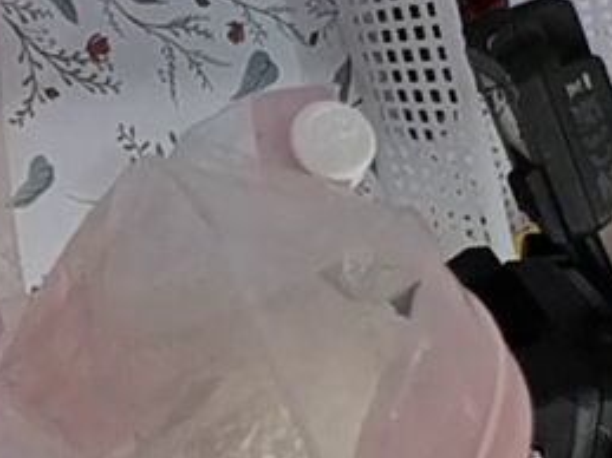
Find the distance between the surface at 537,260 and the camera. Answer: 22.3cm.
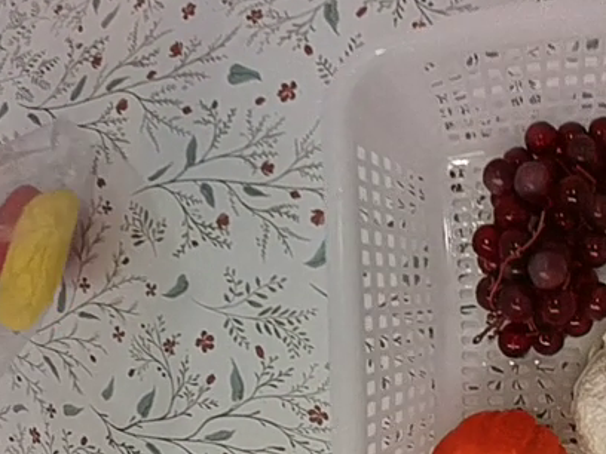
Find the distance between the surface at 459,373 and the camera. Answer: 29.9cm.
